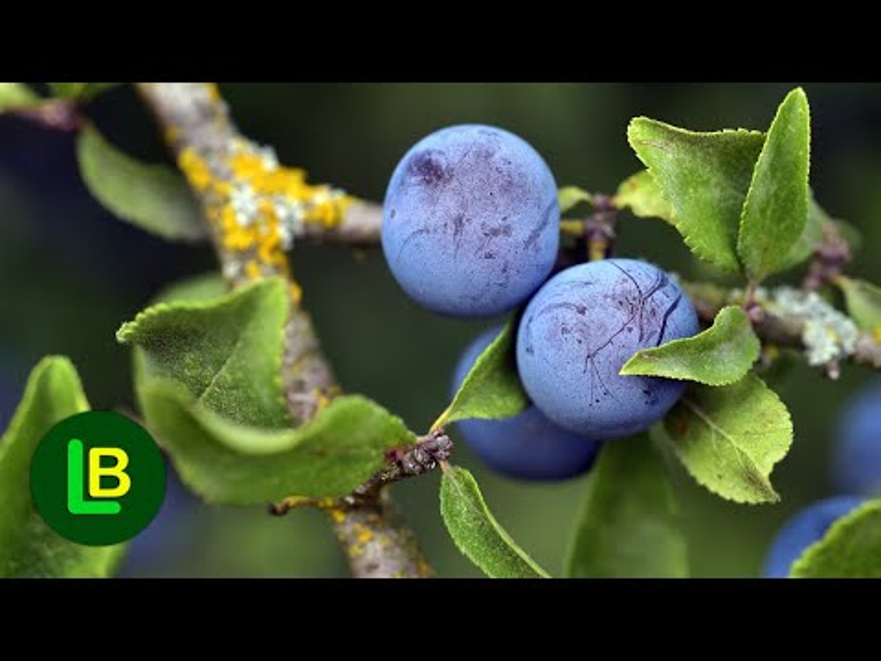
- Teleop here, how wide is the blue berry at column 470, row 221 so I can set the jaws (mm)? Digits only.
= 14
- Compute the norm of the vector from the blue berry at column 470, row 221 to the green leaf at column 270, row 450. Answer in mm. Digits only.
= 34
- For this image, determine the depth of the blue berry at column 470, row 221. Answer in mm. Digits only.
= 134
